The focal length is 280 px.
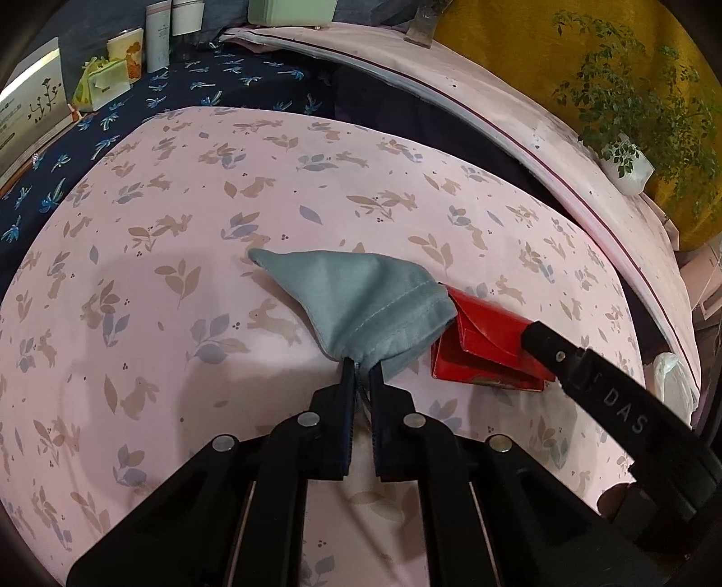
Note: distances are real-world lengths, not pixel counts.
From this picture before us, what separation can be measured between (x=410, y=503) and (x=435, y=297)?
0.102m

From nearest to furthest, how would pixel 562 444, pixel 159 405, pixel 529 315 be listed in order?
pixel 159 405, pixel 562 444, pixel 529 315

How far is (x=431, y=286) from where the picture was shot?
0.134 meters

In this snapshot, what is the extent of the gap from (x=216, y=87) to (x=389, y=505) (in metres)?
0.538

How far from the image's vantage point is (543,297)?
0.193 meters

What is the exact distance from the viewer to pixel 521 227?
23.1 cm

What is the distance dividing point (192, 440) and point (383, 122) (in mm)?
601

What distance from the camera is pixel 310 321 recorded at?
0.125 meters

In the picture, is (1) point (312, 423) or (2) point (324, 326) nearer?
(1) point (312, 423)

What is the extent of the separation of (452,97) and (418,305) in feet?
1.141

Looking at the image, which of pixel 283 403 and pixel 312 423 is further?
pixel 283 403

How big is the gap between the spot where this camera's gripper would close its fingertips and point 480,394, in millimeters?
72

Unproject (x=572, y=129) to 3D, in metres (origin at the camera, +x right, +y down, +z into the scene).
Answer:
(0.716, -0.554, 0.613)

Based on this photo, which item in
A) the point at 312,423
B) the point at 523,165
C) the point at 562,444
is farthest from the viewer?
the point at 523,165

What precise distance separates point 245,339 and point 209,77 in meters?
0.512

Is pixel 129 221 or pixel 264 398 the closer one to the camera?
pixel 264 398

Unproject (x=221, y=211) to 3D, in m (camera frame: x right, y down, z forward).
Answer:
(-0.093, -0.055, 0.163)

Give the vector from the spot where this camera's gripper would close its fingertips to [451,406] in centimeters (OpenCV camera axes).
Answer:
(4.8, 2.5, 0.3)

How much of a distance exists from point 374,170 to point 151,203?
18.1 cm

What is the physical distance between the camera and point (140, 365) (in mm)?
105

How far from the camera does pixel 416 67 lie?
1.039 ft

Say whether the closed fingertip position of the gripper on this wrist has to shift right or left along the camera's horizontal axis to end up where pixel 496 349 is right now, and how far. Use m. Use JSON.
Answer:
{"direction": "right", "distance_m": 0.071}

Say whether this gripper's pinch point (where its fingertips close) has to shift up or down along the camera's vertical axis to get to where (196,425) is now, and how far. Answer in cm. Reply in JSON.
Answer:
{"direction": "down", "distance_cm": 2.5}

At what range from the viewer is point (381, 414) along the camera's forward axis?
0.081 meters

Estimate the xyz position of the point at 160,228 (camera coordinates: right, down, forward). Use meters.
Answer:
(-0.136, -0.043, 0.148)

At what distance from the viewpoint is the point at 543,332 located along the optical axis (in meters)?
0.128

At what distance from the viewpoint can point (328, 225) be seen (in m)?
0.170
